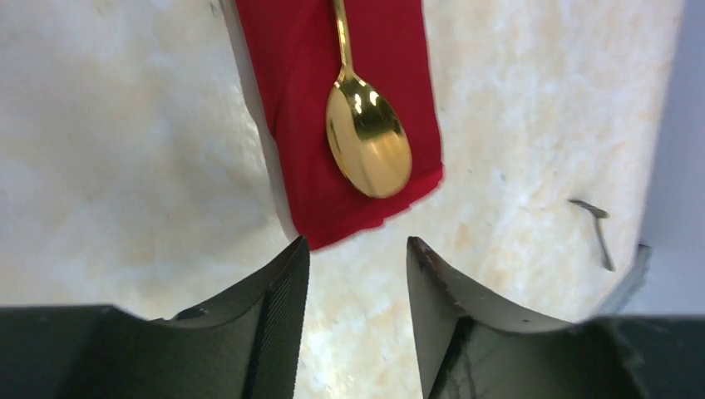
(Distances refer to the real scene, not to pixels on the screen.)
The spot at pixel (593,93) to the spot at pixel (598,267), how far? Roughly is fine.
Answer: Around 26 cm
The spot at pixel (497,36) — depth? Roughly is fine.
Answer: Around 23 cm
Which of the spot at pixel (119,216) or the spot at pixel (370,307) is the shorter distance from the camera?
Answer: The spot at pixel (119,216)
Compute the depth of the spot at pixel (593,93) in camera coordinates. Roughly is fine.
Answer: Around 33 cm
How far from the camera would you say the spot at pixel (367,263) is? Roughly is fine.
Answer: Around 21 cm
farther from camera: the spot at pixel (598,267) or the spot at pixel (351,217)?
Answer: The spot at pixel (598,267)
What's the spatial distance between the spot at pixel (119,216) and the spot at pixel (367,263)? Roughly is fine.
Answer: Around 12 cm
